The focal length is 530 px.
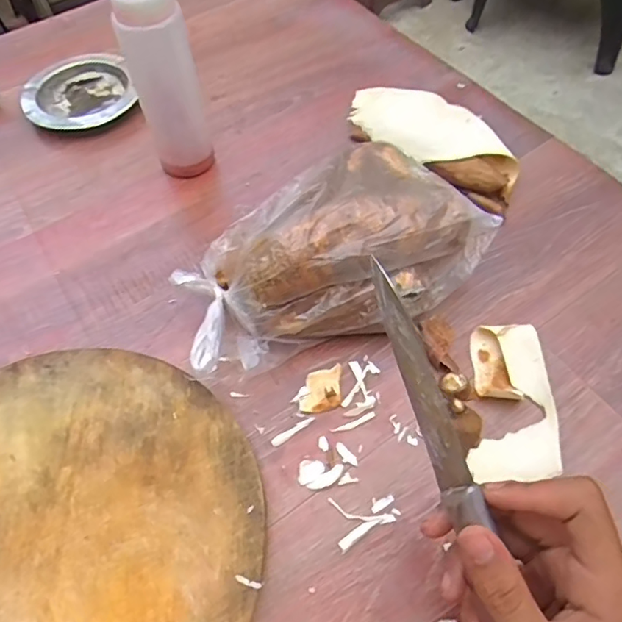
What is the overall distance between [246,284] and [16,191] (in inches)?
10.24

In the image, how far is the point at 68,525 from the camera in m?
0.301

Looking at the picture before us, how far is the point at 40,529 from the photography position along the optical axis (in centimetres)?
29.9

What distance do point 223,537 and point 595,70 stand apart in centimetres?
178.0

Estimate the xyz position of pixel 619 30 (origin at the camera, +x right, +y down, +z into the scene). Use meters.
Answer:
(0.902, -0.820, 1.540)

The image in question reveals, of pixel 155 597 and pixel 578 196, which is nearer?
pixel 155 597

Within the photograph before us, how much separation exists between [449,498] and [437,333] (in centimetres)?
14.7

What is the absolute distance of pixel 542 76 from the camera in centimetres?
150.3

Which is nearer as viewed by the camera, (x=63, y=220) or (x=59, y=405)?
(x=59, y=405)

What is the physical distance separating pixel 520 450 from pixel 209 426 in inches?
7.74

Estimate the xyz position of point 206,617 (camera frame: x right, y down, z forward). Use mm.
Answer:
(-55, 163, 279)

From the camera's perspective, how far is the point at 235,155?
48.3 centimetres

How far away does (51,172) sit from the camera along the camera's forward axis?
1.546ft

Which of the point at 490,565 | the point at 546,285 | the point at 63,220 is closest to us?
the point at 490,565

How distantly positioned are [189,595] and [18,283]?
0.887ft

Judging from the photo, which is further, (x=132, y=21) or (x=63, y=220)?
(x=63, y=220)

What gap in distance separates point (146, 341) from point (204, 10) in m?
0.423

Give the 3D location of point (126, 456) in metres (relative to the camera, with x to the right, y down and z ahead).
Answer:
(-0.113, 0.089, 0.322)

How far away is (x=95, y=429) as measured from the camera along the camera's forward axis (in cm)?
33.1

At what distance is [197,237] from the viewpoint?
1.427 feet

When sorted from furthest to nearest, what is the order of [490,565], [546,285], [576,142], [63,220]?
[576,142] > [63,220] > [546,285] > [490,565]

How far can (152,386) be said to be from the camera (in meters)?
0.346

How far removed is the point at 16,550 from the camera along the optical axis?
0.293 m
